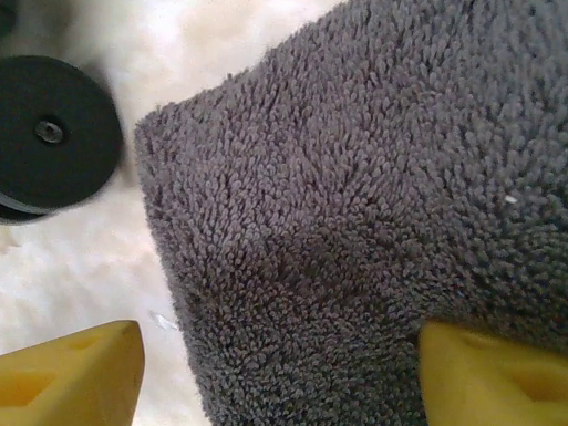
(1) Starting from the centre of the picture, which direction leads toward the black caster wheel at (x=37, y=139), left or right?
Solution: Left.
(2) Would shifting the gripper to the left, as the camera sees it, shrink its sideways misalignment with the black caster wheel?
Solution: Yes.
